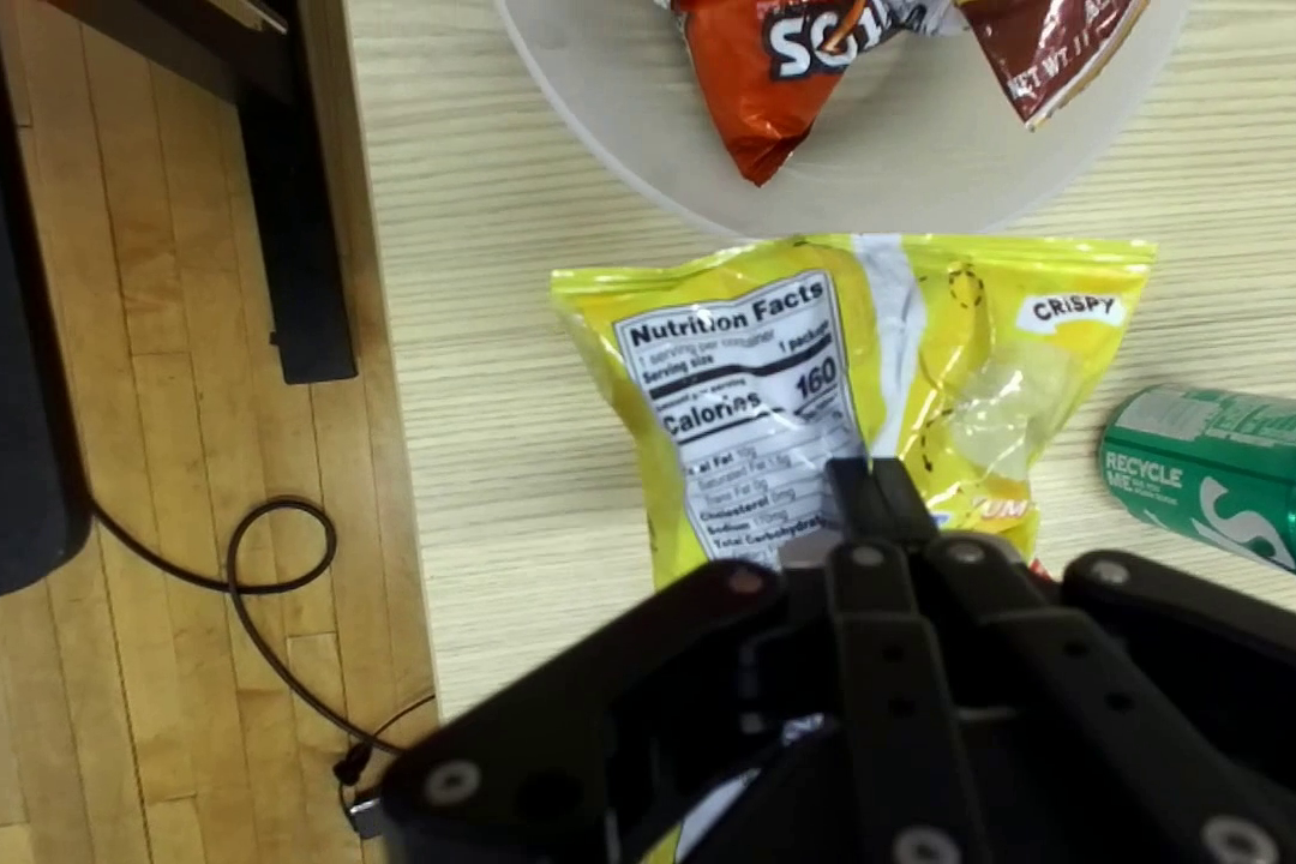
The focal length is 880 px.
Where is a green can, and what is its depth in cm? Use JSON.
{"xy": [1240, 468], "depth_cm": 28.8}
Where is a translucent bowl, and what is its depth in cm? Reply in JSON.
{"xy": [868, 198], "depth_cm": 30.6}
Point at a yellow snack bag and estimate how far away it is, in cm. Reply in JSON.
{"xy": [760, 361], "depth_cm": 16.2}
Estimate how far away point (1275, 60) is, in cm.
34.1
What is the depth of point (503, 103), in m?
0.290
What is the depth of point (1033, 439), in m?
0.176
